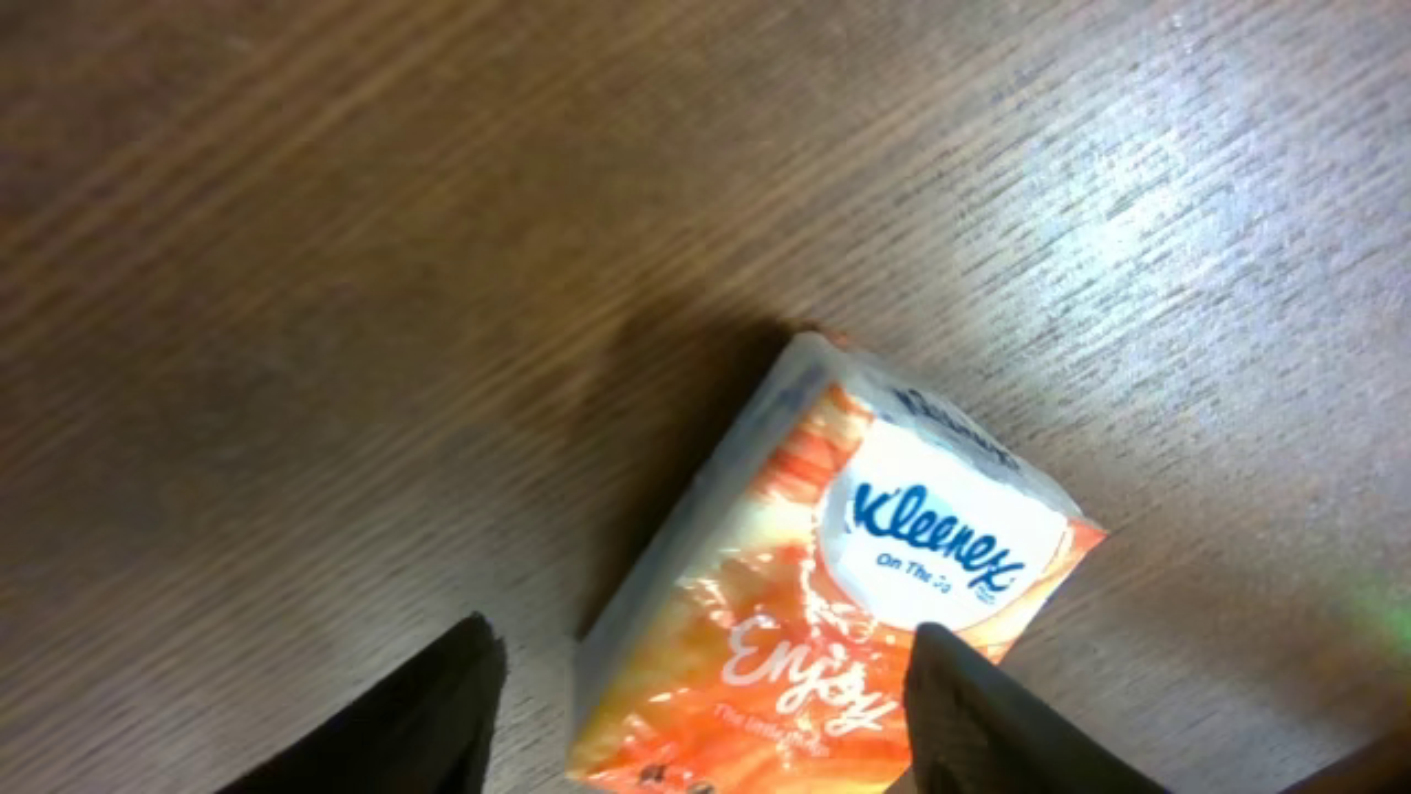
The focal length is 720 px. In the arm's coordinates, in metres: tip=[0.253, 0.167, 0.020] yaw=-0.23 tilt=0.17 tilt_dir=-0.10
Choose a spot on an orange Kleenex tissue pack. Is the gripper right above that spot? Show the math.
Orange Kleenex tissue pack: at (849, 585)
Spot straight below the gripper: (691, 628)
Offset right in the picture ≈ 0.022 m
Offset up in the picture ≈ 0.005 m
Picture right, in the arm's axes = (cos(yaw), sin(yaw)) = (cos(-0.23), sin(-0.23)) = (0.974, -0.228)
Picture up, in the arm's axes = (-sin(yaw), cos(yaw)) = (0.228, 0.974)
Move = offset right · picture right + offset up · picture up = 0.022 · (0.974, -0.228) + 0.005 · (0.228, 0.974) = (0.023, 0.000) m
New position = tip + move = (0.253, 0.167) + (0.023, 0.000) = (0.276, 0.167) m
Distance to move = √(0.023² + 0.000²) = 0.023 m
Lined up (within 0.02 m)? 0.023 ≥ 0.02, so no
